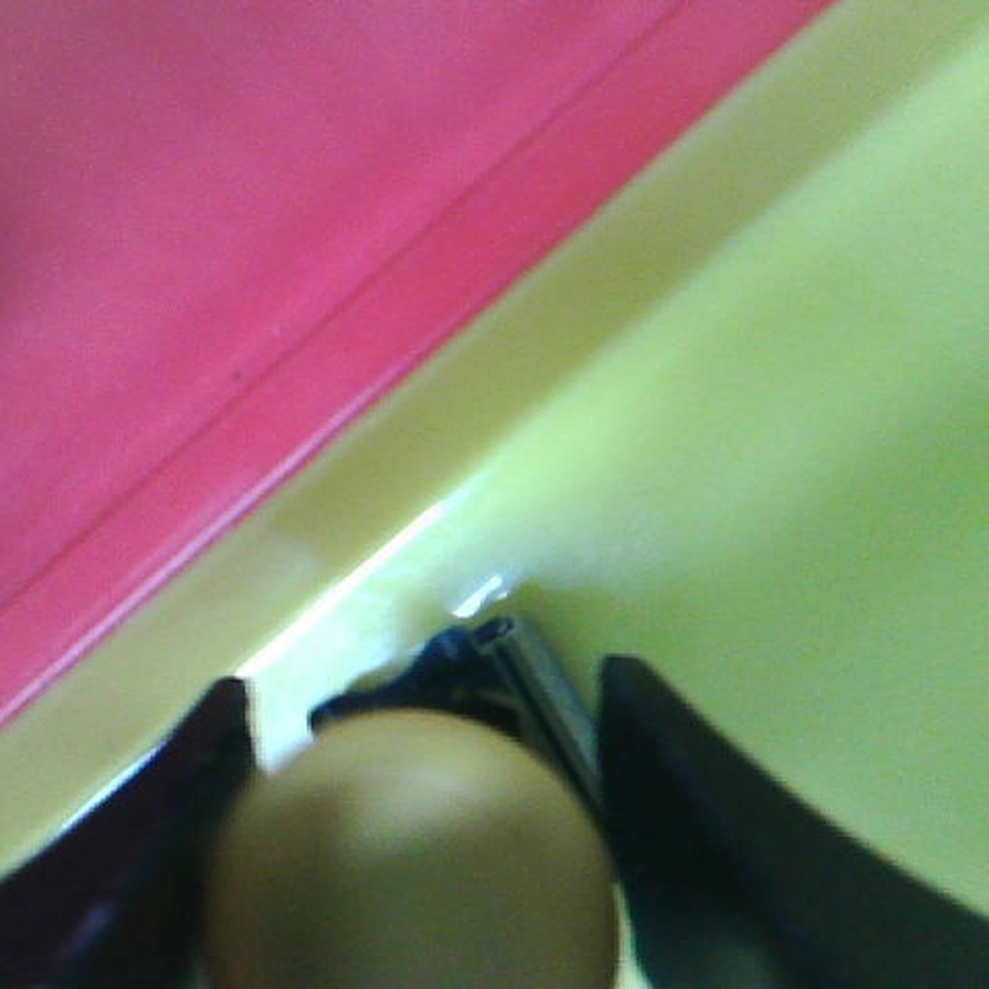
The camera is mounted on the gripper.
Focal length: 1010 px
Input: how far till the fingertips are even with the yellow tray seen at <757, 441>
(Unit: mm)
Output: 55 mm or so.
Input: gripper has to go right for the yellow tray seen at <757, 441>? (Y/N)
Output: Y
